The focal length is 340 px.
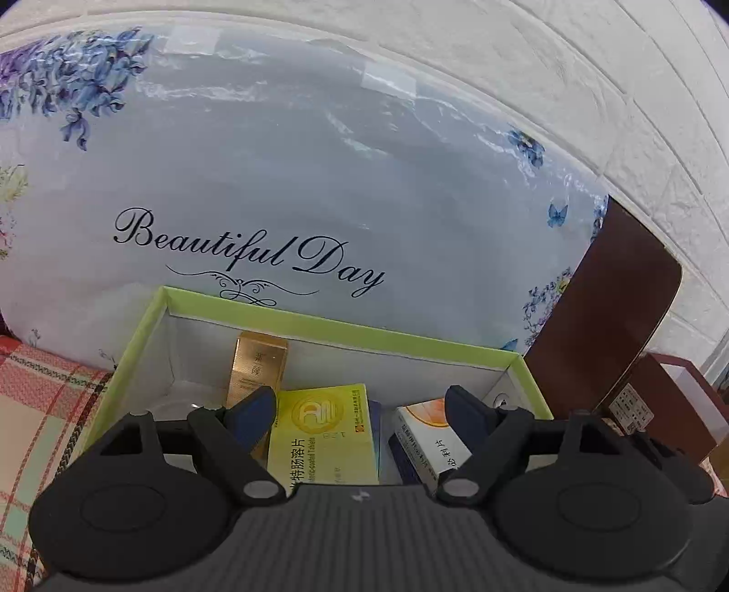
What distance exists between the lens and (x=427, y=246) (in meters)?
0.20

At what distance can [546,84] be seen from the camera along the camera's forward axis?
0.16 m

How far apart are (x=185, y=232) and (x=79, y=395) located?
0.16m

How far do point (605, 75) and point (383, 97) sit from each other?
184 millimetres

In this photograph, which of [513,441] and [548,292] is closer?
[513,441]

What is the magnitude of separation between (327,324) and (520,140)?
16.9 centimetres

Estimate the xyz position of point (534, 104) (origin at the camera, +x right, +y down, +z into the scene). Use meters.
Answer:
(0.116, -0.135, 0.173)

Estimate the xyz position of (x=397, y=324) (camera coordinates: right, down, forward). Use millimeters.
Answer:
(26, 11, 233)

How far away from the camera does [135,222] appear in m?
0.16

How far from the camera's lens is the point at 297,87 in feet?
0.46

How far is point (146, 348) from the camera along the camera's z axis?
165 mm

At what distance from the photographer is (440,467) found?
208mm

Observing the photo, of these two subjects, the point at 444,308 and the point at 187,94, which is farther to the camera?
the point at 444,308

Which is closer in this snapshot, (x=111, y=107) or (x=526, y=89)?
(x=111, y=107)

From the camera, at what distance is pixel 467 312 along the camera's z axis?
0.771 feet

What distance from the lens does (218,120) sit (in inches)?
5.60

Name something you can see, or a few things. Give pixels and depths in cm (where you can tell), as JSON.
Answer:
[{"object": "tablecloth", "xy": [36, 410]}, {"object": "wall", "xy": [592, 68], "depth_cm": 15.3}, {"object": "tray", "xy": [318, 326], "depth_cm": 21.8}, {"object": "floral panel", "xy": [296, 173], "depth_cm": 16.6}, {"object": "yellow carton", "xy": [323, 432], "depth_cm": 20.6}, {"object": "gold box", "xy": [255, 369], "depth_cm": 19.6}]

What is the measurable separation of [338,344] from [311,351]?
0.75 inches
